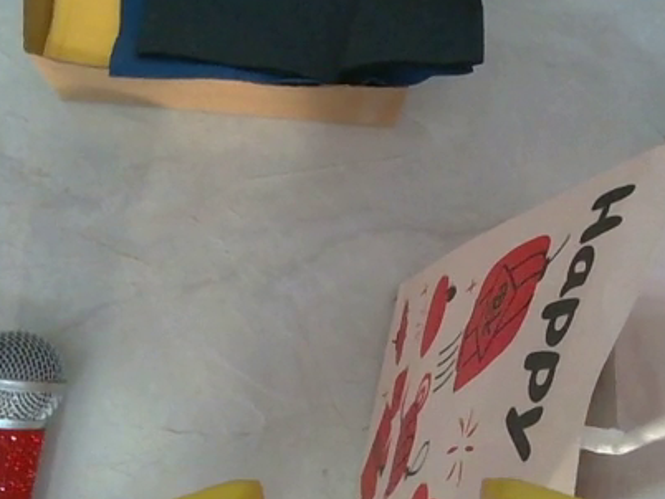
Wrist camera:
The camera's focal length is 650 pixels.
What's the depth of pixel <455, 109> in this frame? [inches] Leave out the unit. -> 16.6
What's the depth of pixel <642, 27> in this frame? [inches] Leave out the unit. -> 17.5
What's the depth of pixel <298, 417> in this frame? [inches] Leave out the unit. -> 14.7
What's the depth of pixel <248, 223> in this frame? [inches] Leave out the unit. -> 15.6
